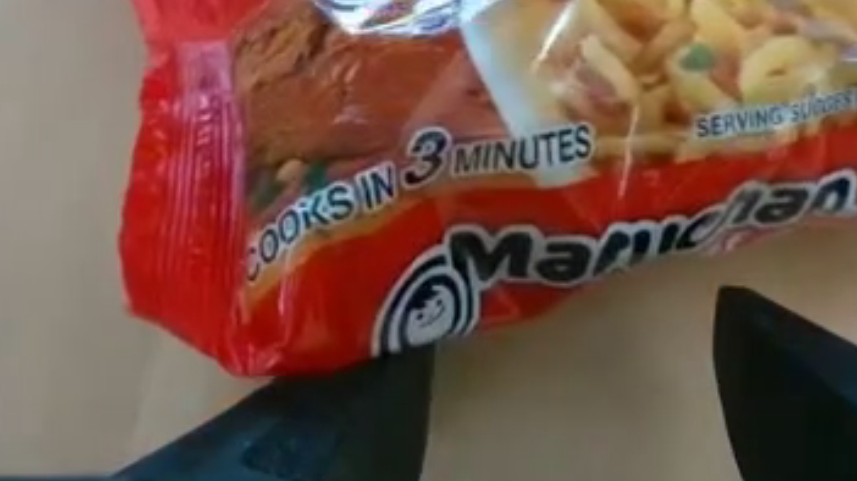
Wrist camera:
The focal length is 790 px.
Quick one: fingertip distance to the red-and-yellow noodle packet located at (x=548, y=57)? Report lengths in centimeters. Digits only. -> 3.9
